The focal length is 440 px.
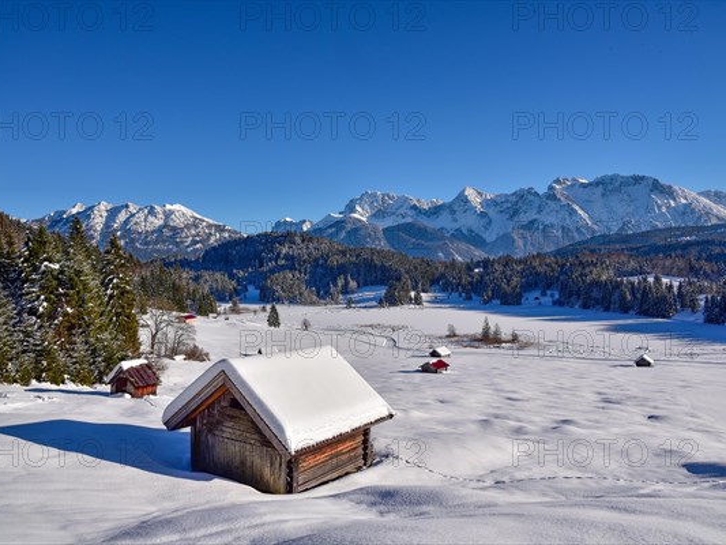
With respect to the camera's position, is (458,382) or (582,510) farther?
(458,382)

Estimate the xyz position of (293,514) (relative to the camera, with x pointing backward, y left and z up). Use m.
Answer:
(-8.61, 1.33, -4.67)

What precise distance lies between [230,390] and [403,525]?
681 cm

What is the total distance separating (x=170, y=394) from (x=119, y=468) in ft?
76.2

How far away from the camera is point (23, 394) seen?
79.9 feet

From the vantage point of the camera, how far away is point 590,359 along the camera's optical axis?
70760mm

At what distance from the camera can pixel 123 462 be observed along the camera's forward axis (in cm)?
1267

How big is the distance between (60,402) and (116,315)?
20148 mm

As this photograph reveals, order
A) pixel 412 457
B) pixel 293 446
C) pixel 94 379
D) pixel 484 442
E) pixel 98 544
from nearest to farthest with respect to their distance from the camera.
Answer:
pixel 98 544 < pixel 293 446 < pixel 412 457 < pixel 484 442 < pixel 94 379

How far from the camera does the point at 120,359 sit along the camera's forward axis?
38.2 meters

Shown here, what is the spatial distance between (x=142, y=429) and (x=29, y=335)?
19.8 metres

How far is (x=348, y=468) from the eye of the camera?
14192 mm

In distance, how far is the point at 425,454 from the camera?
17.4m

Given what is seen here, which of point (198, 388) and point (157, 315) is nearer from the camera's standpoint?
point (198, 388)

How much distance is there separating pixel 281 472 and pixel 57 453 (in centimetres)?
683

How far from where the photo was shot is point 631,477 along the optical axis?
1632 cm

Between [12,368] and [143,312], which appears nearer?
[12,368]

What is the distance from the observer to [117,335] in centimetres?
4003

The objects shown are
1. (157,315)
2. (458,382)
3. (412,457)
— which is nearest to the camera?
(412,457)

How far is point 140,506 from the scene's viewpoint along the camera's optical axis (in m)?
9.76

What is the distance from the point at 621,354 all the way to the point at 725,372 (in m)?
18.1

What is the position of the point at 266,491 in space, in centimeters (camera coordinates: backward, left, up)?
(-1204, 260, -590)

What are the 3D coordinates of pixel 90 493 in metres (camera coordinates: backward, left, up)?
(-10.31, 6.22, -5.07)
